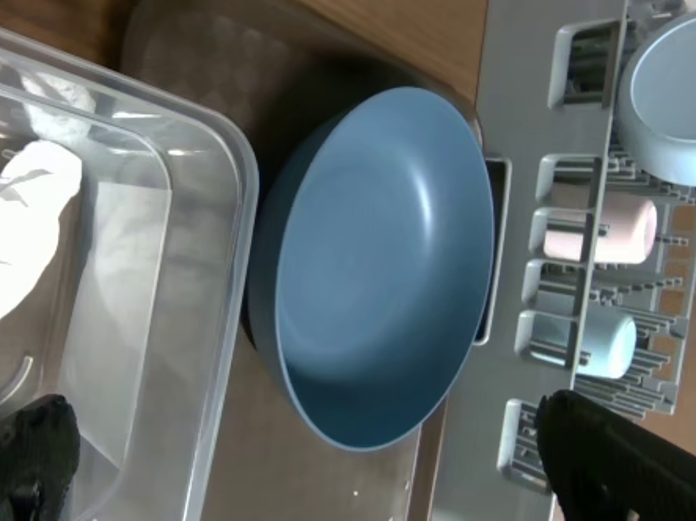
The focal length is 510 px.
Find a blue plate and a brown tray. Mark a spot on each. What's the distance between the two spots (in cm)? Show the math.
Blue plate: at (371, 270), depth ≈ 33.9 cm
Brown tray: at (228, 44), depth ≈ 24.3 cm
Difference in the image plane ≈ 13.9 cm
Depth difference = 33.9 - 24.3 = 9.6 cm
Distance = √(difference in the image plane² + depth difference²) = √(13.9² + 9.6²) = 16.9 cm
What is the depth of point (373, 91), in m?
0.321
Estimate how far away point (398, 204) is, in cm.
34.5
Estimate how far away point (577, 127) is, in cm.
36.8
